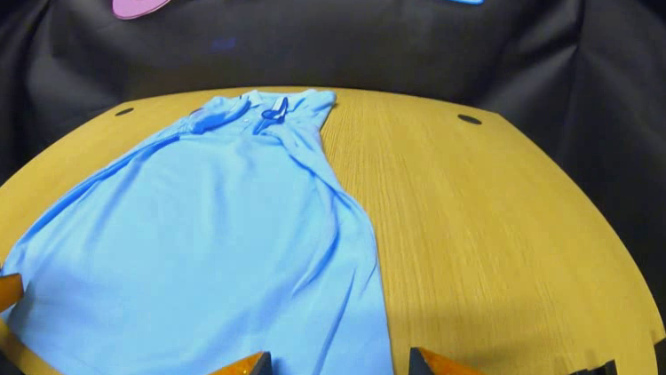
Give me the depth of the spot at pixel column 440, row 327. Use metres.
Around 0.154 m.
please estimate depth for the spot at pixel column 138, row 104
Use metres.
Around 0.640 m.
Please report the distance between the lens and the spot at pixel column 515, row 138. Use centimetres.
Around 52.2 cm.
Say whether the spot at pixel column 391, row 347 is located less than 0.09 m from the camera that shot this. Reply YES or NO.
NO.
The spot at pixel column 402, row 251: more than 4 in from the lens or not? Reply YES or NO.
YES.
